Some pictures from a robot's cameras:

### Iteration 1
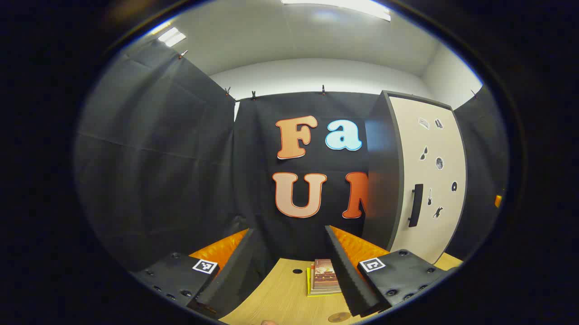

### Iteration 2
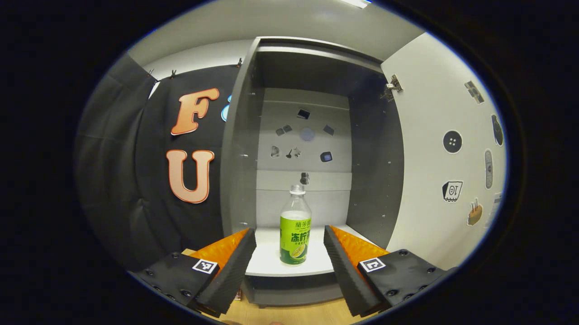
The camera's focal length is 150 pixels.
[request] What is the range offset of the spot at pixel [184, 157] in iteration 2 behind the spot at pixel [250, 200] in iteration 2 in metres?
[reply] 0.253 meters
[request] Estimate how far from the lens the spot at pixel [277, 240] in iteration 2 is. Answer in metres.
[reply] 0.392 meters
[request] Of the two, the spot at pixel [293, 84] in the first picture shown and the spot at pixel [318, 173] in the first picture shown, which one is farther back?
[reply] the spot at pixel [293, 84] in the first picture shown
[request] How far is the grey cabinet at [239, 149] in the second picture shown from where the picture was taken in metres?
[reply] 0.250 meters
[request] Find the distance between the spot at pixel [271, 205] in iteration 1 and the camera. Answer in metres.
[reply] 0.911 meters
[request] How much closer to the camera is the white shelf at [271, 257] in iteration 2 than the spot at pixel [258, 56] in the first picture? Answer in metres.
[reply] 1.114 meters
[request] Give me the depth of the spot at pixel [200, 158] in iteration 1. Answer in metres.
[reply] 0.675 meters
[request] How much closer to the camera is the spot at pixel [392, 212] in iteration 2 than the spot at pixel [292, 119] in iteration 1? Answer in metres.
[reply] 0.681 meters
